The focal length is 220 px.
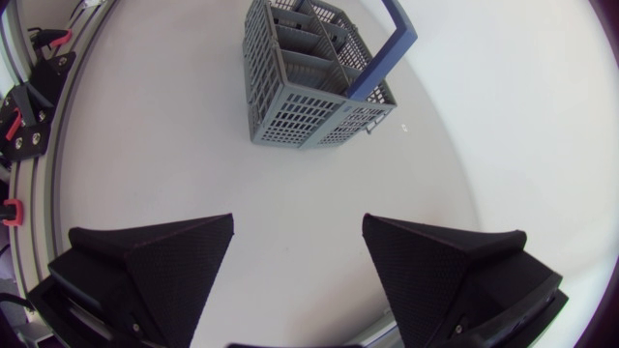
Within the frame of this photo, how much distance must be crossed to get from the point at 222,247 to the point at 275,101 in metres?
0.15

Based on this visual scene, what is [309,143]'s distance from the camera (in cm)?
28.4

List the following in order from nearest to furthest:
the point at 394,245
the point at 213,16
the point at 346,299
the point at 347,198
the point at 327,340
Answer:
the point at 394,245 < the point at 327,340 < the point at 346,299 < the point at 347,198 < the point at 213,16

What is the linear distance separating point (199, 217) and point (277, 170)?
4.36 inches

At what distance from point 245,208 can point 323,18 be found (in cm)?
32.7

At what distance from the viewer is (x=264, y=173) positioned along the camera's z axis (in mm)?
265

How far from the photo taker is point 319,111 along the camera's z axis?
0.736 ft

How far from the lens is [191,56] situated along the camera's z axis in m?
0.28

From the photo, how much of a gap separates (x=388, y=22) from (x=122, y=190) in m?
0.96

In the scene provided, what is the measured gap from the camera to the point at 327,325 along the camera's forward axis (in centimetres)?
21.8

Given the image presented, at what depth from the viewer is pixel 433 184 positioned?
432mm

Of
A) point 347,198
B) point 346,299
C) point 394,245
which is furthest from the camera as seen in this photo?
point 347,198

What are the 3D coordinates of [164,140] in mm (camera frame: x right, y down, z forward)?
(-159, -26, 222)

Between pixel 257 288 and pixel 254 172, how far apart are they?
0.14 metres

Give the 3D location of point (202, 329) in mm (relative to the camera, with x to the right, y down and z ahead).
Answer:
(-101, 172, 161)

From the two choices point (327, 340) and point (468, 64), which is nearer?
point (327, 340)

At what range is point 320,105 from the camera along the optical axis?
215 millimetres

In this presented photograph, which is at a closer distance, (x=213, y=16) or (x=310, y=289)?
(x=310, y=289)

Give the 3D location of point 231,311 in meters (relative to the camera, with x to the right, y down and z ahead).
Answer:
(-0.072, 0.156, 0.184)

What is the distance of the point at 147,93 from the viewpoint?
0.23 meters

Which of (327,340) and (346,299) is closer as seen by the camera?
(327,340)

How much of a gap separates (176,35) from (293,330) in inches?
18.31

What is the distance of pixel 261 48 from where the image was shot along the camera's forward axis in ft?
0.73
